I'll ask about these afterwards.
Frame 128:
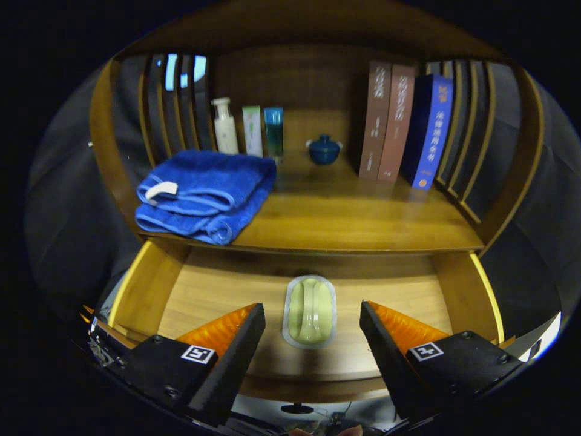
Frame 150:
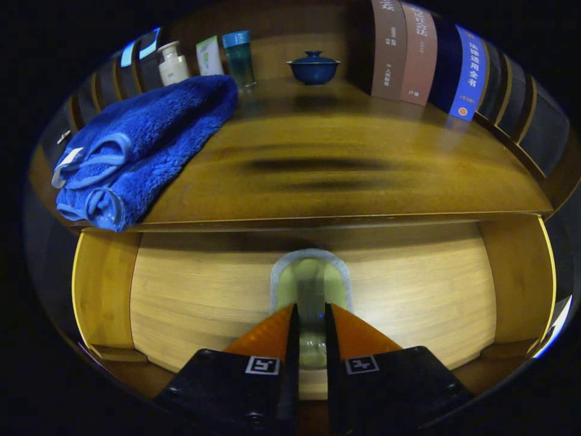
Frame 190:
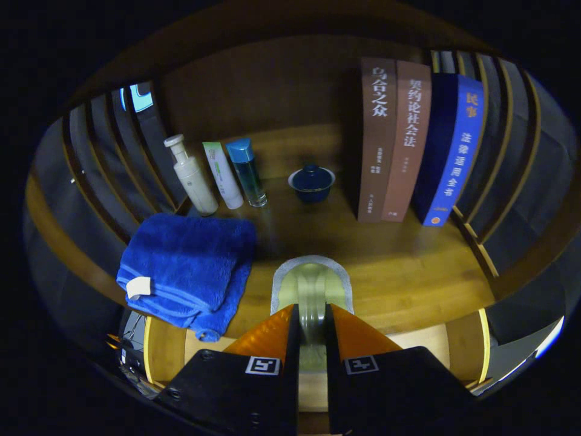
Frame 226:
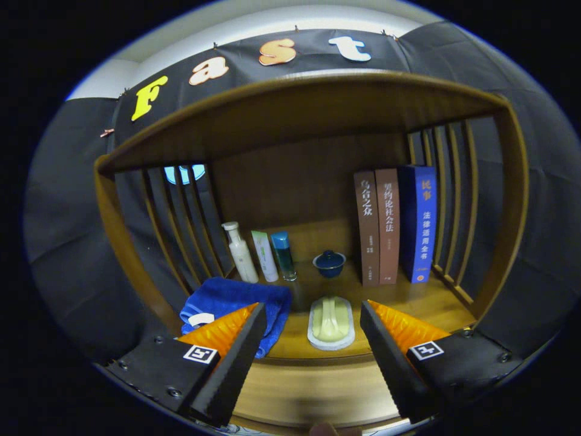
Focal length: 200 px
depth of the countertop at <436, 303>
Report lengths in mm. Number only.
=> 261
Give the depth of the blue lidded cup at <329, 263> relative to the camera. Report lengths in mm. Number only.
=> 432
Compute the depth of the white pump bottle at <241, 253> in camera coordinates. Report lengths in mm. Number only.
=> 455
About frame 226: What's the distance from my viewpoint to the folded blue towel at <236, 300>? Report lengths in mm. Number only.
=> 328
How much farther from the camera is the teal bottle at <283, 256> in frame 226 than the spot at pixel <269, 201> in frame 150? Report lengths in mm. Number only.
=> 350
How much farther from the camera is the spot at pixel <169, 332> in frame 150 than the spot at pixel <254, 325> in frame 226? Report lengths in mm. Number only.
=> 22
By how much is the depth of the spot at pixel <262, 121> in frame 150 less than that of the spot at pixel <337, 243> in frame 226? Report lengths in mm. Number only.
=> 383
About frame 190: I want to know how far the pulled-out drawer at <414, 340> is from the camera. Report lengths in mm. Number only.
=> 145
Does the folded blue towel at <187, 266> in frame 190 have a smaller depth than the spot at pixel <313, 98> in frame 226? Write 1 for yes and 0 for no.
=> 0
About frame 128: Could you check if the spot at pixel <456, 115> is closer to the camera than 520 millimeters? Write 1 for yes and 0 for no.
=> 1
